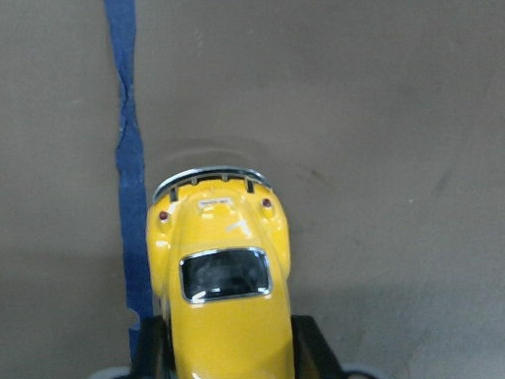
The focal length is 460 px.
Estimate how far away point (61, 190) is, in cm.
16.2
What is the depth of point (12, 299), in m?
0.171
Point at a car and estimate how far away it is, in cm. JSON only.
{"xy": [218, 231], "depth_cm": 13.5}
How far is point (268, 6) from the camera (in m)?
0.150
